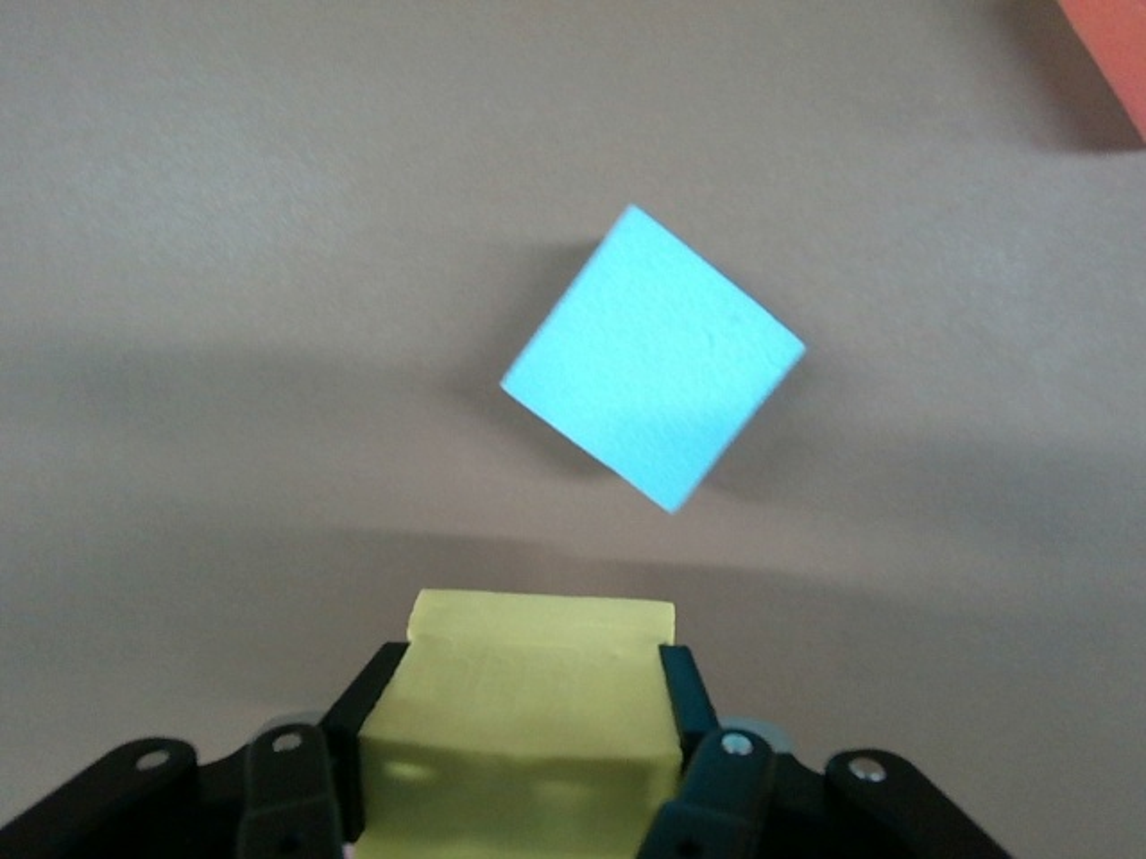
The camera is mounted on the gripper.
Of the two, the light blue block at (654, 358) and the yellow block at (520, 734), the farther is the light blue block.
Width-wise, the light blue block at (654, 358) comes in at 2.2 inches.
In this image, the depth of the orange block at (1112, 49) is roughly 8.5 inches.
